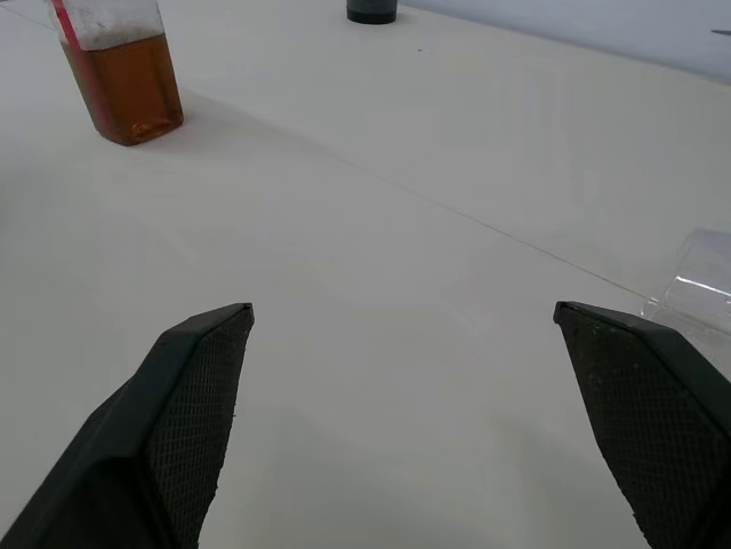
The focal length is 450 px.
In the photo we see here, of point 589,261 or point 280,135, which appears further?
point 280,135

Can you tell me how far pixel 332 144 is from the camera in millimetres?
313

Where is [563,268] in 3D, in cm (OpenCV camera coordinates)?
(9.8, -0.4, 21.8)

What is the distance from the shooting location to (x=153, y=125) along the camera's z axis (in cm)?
31.9

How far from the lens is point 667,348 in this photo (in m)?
0.07

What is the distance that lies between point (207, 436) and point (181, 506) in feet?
0.04

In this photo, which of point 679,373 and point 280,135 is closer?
point 679,373

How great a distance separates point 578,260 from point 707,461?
0.18 m

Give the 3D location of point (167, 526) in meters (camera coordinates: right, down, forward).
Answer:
(-0.026, 0.034, 0.061)

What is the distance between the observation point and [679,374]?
6.5 centimetres

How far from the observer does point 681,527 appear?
63mm

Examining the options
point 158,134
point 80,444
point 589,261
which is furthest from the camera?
point 158,134

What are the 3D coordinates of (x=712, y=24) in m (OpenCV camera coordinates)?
(0.340, -0.244, 0.434)

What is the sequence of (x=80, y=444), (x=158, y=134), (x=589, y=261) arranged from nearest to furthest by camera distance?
(x=80, y=444), (x=589, y=261), (x=158, y=134)

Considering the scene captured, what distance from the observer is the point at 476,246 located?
0.751 ft

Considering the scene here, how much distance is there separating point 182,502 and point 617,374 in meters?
0.07

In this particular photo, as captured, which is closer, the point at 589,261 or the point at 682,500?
the point at 682,500

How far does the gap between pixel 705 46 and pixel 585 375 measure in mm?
524

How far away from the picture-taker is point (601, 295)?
0.20m

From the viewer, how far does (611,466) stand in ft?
0.26

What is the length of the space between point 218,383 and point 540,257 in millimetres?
187

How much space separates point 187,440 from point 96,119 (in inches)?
12.66

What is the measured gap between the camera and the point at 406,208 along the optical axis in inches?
9.91
